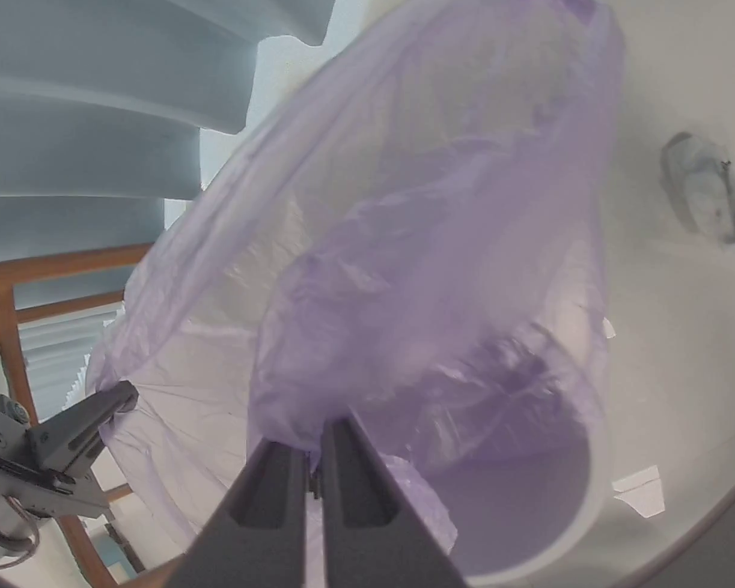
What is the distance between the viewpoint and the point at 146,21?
208 millimetres

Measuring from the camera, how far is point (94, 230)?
431mm

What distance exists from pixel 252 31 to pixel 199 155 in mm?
237

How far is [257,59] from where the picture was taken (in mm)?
372

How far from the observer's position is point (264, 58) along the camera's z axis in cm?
40.8

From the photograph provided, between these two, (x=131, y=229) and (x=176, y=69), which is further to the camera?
(x=131, y=229)

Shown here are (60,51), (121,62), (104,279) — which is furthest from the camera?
(104,279)

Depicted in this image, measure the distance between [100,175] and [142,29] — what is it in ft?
0.700

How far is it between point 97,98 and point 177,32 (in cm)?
12.9

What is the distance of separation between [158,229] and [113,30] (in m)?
0.447

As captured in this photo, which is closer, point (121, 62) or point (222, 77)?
point (121, 62)

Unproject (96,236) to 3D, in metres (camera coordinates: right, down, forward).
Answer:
(-0.499, -0.093, 0.439)

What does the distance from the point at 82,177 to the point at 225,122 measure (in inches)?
8.81

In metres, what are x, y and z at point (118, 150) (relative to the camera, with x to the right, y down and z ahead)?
(-0.355, -0.199, 0.329)

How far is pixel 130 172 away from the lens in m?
0.357

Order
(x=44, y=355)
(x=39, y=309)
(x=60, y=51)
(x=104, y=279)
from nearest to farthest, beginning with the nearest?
(x=60, y=51)
(x=39, y=309)
(x=104, y=279)
(x=44, y=355)

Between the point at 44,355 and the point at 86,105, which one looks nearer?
the point at 86,105

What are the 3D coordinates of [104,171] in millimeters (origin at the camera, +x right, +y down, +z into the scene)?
(-367, -164, 321)

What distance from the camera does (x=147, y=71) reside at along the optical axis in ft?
0.800

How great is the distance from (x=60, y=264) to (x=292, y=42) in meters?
0.455

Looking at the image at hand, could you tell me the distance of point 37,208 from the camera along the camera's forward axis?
32.1cm

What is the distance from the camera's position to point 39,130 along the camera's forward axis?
21.9 cm

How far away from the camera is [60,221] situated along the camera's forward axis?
369mm
